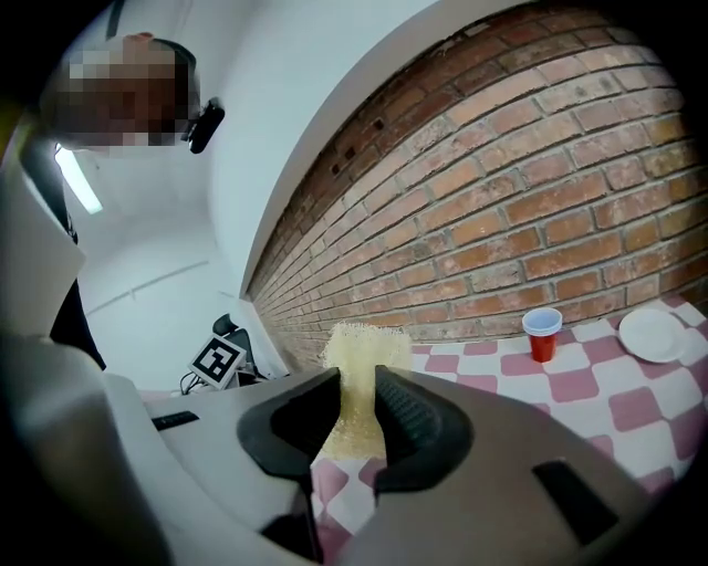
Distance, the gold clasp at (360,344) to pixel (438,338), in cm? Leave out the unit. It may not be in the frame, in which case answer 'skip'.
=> skip
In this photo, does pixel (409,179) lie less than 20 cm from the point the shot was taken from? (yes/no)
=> no
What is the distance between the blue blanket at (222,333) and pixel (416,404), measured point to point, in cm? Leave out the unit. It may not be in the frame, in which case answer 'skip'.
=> skip
